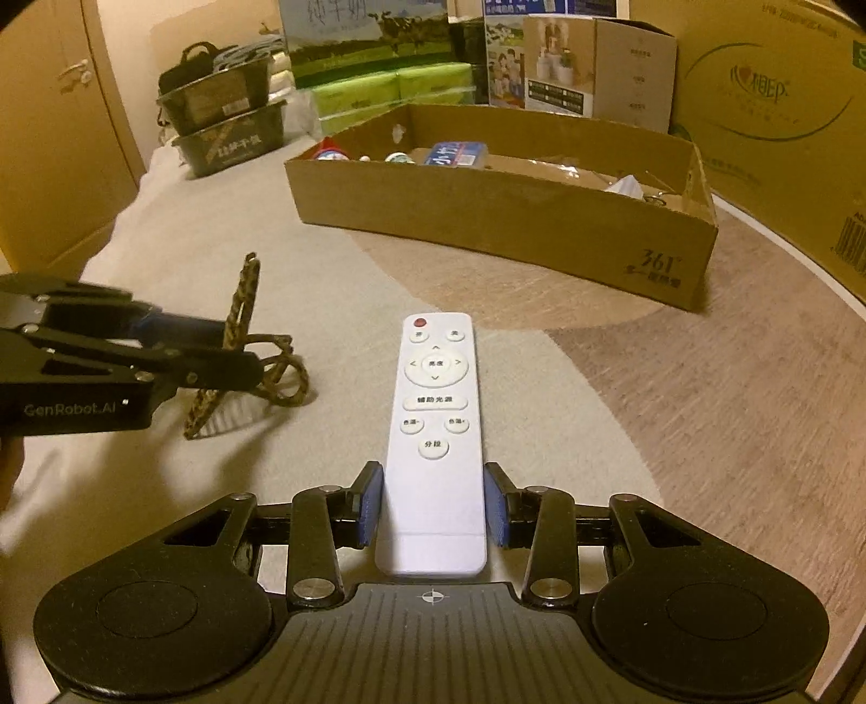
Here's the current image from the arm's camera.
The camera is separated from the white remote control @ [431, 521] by 13 centimetres.
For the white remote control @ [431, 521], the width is 3 centimetres.
